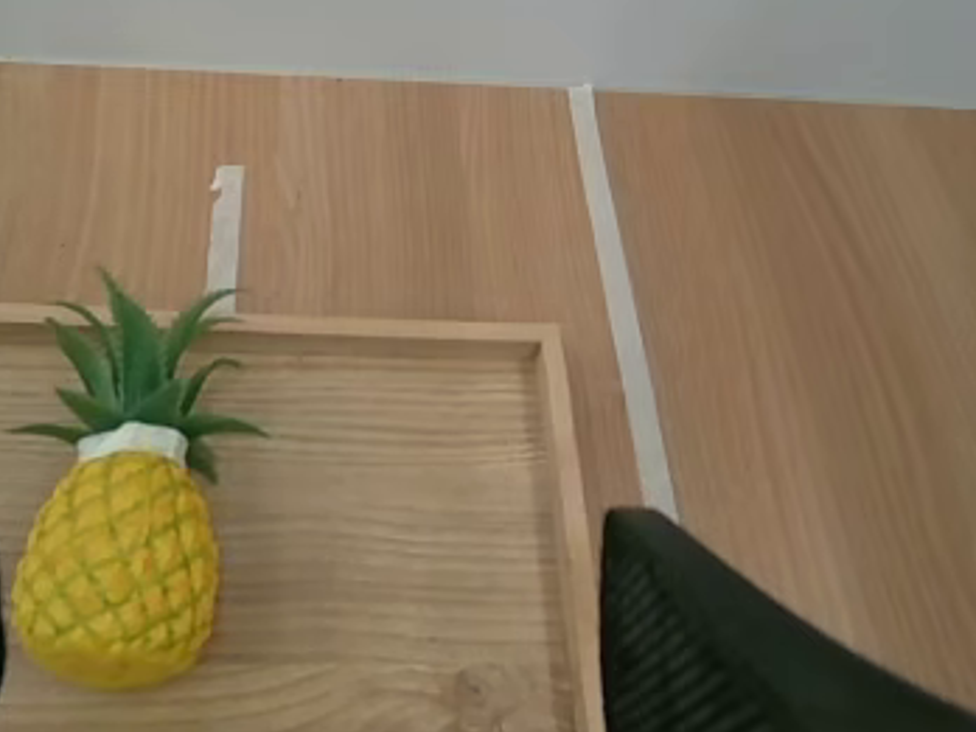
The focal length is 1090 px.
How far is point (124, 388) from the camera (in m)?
0.34
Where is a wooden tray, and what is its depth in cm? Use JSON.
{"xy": [405, 621], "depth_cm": 35.4}
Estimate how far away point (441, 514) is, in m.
0.38
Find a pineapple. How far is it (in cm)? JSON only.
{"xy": [113, 595], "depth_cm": 29.3}
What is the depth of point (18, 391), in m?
0.39
